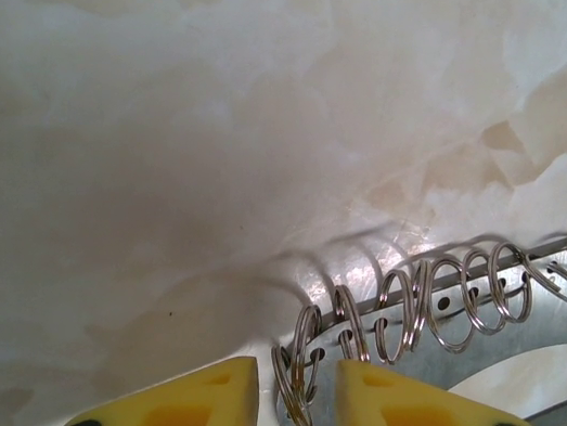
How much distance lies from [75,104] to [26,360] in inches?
2.10

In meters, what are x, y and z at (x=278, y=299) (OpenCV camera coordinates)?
(-0.001, 0.021, 0.103)

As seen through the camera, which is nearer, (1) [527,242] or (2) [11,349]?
(2) [11,349]

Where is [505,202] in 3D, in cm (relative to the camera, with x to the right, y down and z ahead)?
(6.3, -0.3, 11.9)

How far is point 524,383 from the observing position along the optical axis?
5.56 inches

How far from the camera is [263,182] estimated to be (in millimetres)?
95

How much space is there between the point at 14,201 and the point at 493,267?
4.74 inches

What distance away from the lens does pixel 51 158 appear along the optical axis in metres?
0.081

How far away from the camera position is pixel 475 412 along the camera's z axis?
0.066 metres

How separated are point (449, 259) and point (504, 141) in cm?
3.5

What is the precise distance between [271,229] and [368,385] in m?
0.040

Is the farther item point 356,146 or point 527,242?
point 527,242

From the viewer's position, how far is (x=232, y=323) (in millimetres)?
101

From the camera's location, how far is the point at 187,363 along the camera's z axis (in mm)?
99

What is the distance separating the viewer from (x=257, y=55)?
0.290 ft

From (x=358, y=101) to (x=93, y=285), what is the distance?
0.230 feet

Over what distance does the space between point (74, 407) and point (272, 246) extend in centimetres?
5.6

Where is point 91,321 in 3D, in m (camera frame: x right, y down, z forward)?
(-0.041, 0.023, 0.090)

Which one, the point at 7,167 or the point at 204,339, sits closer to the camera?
the point at 7,167

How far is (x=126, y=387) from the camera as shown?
0.096 metres

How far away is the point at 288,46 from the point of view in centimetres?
9.0

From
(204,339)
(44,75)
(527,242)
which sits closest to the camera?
(44,75)

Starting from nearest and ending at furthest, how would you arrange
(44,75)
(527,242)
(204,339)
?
(44,75)
(204,339)
(527,242)
